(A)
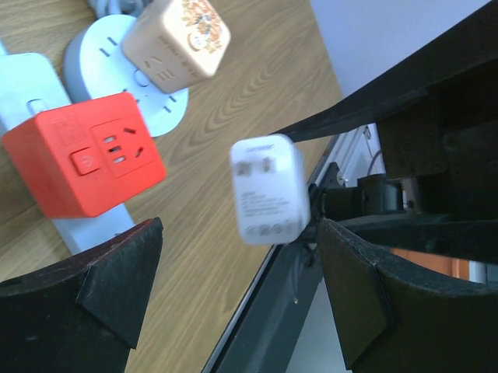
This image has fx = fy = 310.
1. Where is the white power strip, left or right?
left
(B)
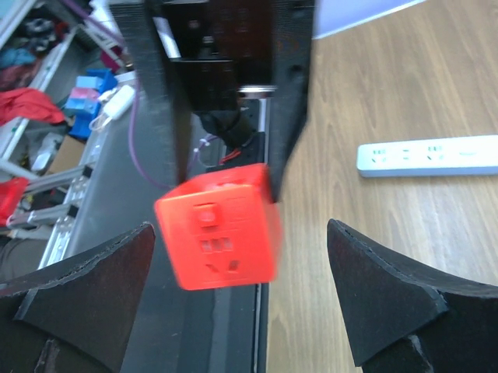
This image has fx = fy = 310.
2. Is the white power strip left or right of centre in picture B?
right
